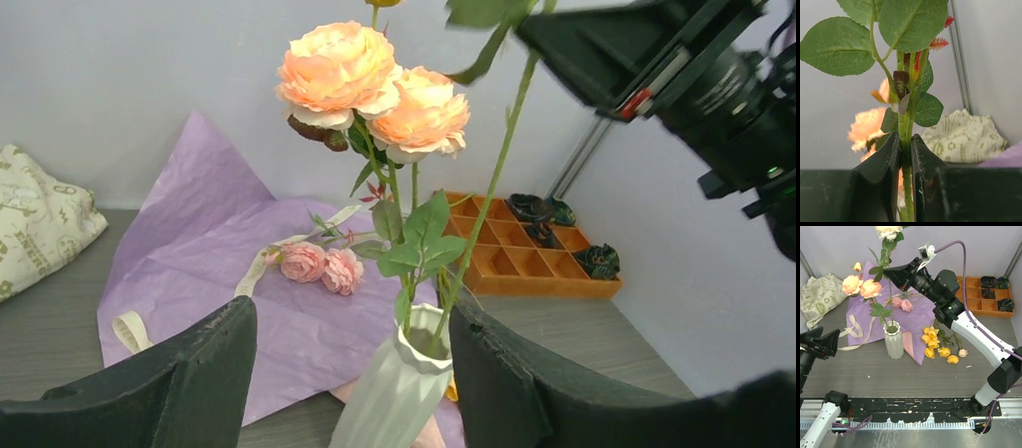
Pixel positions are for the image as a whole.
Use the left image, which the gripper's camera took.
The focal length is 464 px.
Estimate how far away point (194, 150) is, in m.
0.702
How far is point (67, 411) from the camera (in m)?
0.053
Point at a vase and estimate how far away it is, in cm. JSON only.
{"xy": [392, 408], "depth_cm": 42.4}
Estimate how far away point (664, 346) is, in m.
0.871
